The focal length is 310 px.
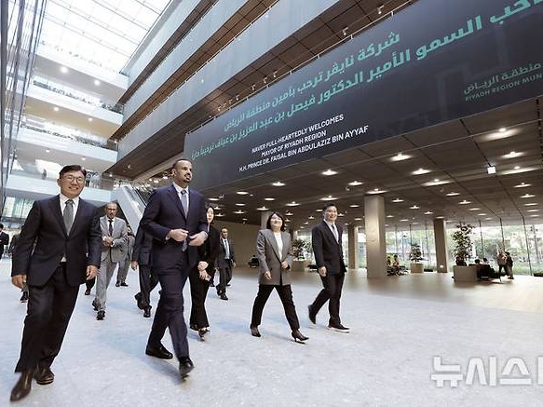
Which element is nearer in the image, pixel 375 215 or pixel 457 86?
pixel 457 86

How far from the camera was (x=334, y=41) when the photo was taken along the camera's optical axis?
11.1 meters

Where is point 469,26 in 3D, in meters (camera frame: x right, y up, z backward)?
(3.59, 3.20, -5.52)

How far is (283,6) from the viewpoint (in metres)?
10.9

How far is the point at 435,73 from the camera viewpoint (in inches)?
227

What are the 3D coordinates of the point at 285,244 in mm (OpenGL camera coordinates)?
(175, -510, -3808)

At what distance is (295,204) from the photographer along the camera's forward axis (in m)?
16.1

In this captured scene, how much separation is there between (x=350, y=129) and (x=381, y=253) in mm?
8344

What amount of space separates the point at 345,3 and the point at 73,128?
23.3 meters

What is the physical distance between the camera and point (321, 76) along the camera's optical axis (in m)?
8.06

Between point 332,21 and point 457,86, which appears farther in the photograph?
point 332,21

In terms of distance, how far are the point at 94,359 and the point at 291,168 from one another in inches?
284

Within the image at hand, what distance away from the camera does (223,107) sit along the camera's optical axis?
14.9 m

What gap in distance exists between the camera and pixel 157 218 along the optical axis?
2.59m

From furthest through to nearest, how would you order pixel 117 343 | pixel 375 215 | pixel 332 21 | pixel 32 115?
pixel 32 115, pixel 375 215, pixel 332 21, pixel 117 343

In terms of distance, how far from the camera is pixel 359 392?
2085mm

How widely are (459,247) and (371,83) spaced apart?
10583 mm

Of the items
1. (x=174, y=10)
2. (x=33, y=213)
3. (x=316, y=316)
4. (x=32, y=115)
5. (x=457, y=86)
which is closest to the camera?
(x=33, y=213)

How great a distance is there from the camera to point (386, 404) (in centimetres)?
192

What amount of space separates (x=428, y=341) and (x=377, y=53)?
6009 mm

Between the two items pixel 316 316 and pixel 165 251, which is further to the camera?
pixel 316 316

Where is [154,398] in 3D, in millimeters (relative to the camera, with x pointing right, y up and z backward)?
(-744, -1236, -1946)

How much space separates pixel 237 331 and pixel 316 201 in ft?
39.5
